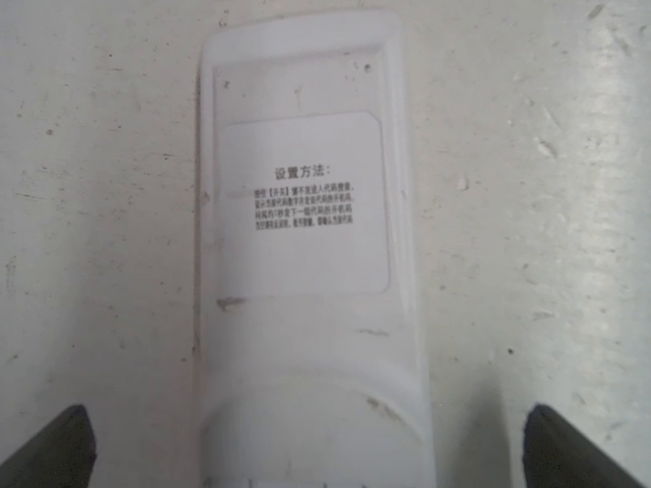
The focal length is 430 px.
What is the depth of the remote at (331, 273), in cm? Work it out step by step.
True size ≈ 5.5 cm
Edge pixels: (196, 280), (416, 269)
Size in pixels = √((416 − 196)² + (280 − 269)²) = 220 px
Distance = focal length × true size ÷ size in pixels = 430 × 5.5 ÷ 220 = 10.8 cm
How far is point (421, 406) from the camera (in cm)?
9.9
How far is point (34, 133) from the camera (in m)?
0.142
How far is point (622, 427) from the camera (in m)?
0.101
